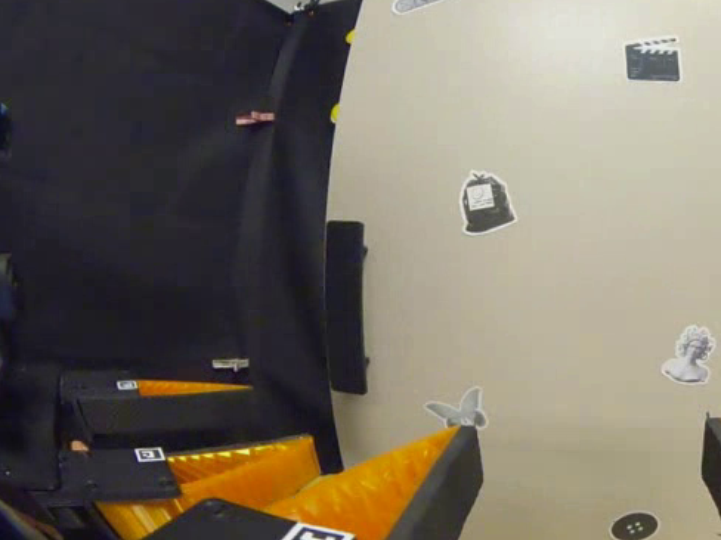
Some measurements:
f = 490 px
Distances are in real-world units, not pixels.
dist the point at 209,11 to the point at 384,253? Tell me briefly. Somewhere around 109.5 centimetres.
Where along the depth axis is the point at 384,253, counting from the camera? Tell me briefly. Estimated at 38.6 centimetres.
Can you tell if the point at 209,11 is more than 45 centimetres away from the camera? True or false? true
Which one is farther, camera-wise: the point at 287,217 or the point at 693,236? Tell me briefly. I think the point at 287,217.
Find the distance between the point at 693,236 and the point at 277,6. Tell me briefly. ~136.6 centimetres
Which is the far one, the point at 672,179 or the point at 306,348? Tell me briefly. The point at 306,348 is the more distant one.
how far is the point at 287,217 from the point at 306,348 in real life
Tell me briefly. Close to 34.9 centimetres.
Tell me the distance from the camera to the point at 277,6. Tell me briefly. About 121.1 centimetres from the camera.
